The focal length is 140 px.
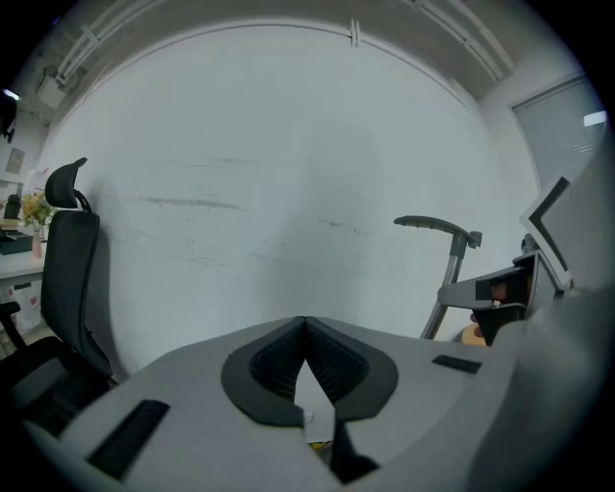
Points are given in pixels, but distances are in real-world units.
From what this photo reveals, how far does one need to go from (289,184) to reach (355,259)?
0.761 ft

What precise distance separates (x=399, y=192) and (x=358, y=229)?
0.543ft

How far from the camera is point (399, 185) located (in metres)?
0.341

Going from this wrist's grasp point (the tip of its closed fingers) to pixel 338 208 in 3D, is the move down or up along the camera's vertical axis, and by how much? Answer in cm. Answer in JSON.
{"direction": "up", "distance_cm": 14.2}

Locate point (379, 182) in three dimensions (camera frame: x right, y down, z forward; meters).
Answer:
(0.187, -0.166, 0.334)

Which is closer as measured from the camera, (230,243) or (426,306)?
(230,243)

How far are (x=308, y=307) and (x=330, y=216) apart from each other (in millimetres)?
218

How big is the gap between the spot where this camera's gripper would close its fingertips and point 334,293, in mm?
236

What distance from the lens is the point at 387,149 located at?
335 millimetres

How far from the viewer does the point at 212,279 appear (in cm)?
29.7

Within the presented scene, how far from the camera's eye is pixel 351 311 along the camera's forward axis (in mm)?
337

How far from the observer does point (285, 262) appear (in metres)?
0.316

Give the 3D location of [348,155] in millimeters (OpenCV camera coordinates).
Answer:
(105, -230, 322)

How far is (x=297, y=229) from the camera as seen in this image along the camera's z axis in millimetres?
316

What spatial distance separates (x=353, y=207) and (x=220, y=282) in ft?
1.166

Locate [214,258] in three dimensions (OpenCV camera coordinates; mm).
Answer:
(-209, 27, 297)

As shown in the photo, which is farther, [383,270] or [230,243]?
[383,270]

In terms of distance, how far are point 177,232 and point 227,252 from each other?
0.477 ft

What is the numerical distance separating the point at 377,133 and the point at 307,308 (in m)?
0.515

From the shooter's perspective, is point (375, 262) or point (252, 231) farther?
point (375, 262)

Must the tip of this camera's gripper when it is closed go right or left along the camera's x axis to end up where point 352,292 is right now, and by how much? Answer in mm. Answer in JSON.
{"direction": "right", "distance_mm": 103}

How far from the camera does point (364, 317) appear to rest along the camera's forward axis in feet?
1.123

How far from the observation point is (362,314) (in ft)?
1.119

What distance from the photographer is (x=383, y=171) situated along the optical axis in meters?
0.335

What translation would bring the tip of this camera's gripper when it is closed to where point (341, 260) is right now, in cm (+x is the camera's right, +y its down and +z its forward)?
(7.3, -1.9, 22.0)
